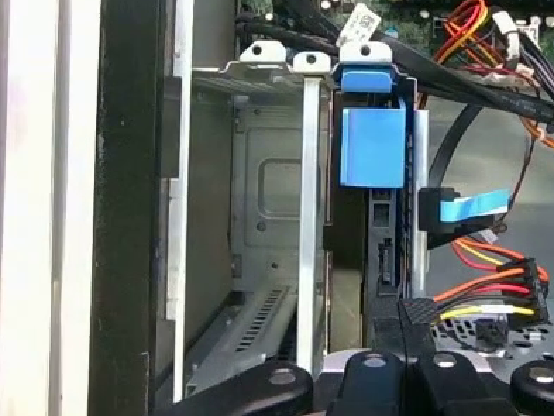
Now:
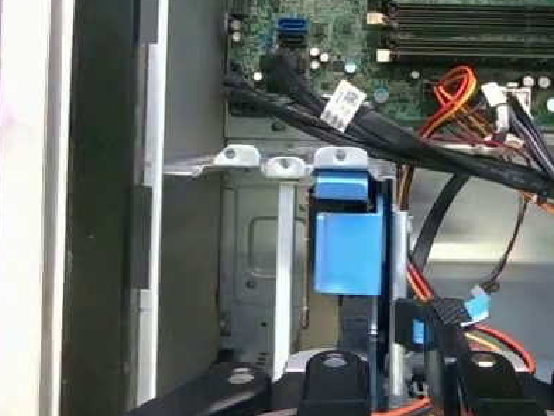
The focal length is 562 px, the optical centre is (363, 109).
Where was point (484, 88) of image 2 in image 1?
[495, 16]
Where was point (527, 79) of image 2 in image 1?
[535, 18]
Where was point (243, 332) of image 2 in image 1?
[253, 274]
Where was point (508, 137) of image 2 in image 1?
[518, 66]
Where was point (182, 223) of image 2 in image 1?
[198, 150]
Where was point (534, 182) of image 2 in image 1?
[544, 111]
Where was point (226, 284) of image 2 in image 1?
[237, 226]
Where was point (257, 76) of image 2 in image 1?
[268, 16]
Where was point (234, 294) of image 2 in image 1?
[245, 236]
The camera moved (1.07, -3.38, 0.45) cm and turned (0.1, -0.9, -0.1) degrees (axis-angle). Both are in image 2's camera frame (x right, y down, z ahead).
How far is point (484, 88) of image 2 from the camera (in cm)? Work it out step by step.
In image 1: (495, 16)
Lens distortion: small
Without the rotation = (495, 16) rotated by (-0.1, 0.9, 0.1) degrees = (504, 17)
Disparity in y = 17 - 88 = -71 px
Pixels from centre = 17 - 109 = -92 px
Depth = (focal length · move down - pixels from centre · move ahead) / disparity = (562 · (-3.38) - (-92) · 0.45) / (-71) = (-1899.56 - (-41.4)) / (-71) = -1858.16 / (-71) = 26.2 cm
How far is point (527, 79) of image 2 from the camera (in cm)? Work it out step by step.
In image 1: (535, 18)
Lens distortion: small
Without the rotation = (535, 18) rotated by (-0.1, 0.9, 0.1) degrees = (545, 19)
Disparity in y = 19 - 79 = -60 px
Pixels from centre = 19 - 109 = -90 px
Depth = (focal length · move down - pixels from centre · move ahead) / disparity = (562 · (-3.38) - (-90) · 0.45) / (-60) = (-1899.56 - (-40.5)) / (-60) = -1859.06 / (-60) = 31.0 cm
